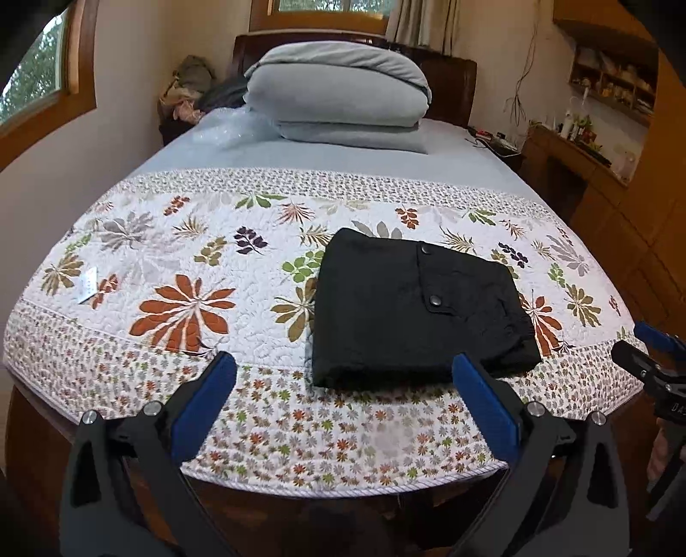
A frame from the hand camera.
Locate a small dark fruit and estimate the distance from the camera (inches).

not in this picture

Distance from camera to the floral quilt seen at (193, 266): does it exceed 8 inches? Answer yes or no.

yes

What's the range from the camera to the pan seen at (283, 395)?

can't see any pan

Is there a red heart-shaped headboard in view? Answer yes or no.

no

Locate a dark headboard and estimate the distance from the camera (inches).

(450, 86), 59.3 inches

